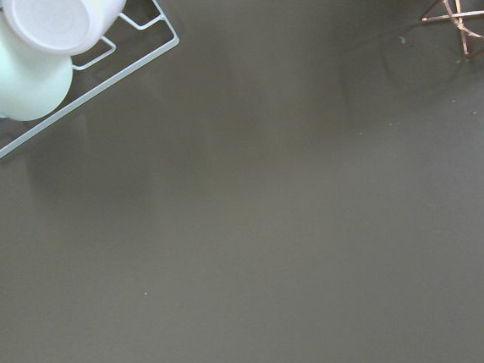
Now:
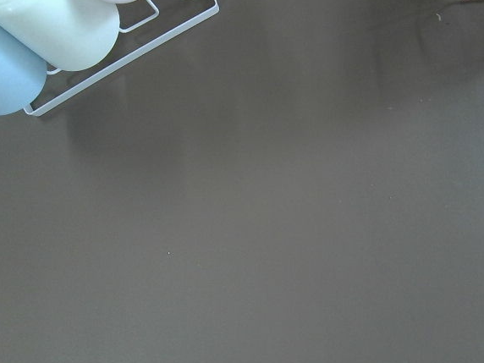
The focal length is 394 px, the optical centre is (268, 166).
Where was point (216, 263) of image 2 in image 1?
[192, 301]
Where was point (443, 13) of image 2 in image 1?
[407, 35]
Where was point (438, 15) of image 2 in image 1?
[402, 38]
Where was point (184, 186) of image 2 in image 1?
[154, 225]
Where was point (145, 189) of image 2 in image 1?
[114, 230]
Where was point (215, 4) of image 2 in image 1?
[174, 37]
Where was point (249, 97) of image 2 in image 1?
[215, 130]
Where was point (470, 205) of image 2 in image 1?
[442, 226]
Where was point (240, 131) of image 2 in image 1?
[209, 165]
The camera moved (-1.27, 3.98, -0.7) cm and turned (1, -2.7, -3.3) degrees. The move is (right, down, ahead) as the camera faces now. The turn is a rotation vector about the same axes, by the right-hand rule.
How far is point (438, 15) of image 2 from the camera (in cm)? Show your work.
Same point in image 1: (402, 38)
Lens distortion: small
Without the rotation = (402, 38) rotated by (-1, 2.7, 3.3) degrees = (429, 52)
Parallax in y = 52 - 15 = 37 px
Pixels from centre = 52 - 166 = -114 px
Depth = (focal length * move down - pixels from centre * move ahead) / parallax = (394 * 3.98 - (-114) * (-0.7)) / 37 = (1568.12 - 79.8) / 37 = 1488.32 / 37 = 40.2 cm
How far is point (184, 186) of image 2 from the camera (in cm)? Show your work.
Same point in image 1: (154, 225)
Lens distortion: small
Without the rotation = (154, 225) rotated by (-1, 2.7, 3.3) degrees = (170, 225)
Parallax in y = 225 - 186 = 39 px
Pixels from centre = 225 - 166 = 59 px
Depth = (focal length * move down - pixels from centre * move ahead) / parallax = (394 * 3.98 - 59 * (-0.7)) / 39 = (1568.12 - (-41.3)) / 39 = 1609.42 / 39 = 41.3 cm
